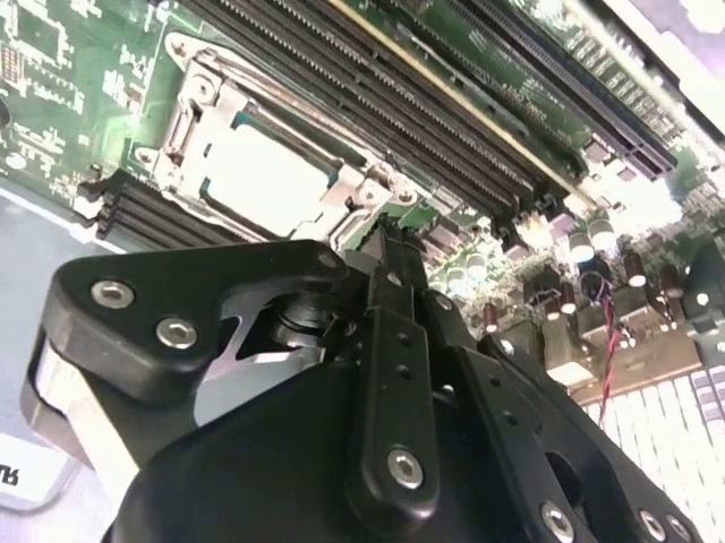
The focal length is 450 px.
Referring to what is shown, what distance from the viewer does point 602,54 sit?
126 millimetres

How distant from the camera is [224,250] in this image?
9.5cm

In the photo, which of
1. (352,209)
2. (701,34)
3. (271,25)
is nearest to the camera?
(701,34)

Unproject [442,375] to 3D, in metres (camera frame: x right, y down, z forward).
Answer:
(0.018, 0.024, 0.100)

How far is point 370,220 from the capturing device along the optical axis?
0.18m

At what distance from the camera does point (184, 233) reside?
21.6 cm

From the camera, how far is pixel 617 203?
160 mm

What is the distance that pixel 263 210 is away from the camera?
18.6cm

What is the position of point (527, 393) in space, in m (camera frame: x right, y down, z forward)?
(0.038, 0.028, 0.102)

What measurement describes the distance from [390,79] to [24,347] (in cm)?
18.2

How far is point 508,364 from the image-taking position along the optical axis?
109mm

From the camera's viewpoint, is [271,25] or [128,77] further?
[128,77]

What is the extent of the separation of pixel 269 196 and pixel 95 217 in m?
0.09

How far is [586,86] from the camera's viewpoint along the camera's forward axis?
0.12 metres

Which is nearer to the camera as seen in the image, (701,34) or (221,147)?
(701,34)

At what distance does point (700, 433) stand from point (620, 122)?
0.11 m

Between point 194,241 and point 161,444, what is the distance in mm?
161

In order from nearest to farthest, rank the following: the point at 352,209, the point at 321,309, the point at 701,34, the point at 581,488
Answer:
1. the point at 701,34
2. the point at 581,488
3. the point at 321,309
4. the point at 352,209

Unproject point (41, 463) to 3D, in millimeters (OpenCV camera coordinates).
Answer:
(-123, 75, 171)

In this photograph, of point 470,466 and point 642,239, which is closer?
point 470,466

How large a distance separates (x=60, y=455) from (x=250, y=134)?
0.15 meters

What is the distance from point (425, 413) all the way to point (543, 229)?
0.338 ft

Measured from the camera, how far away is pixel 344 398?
0.256ft
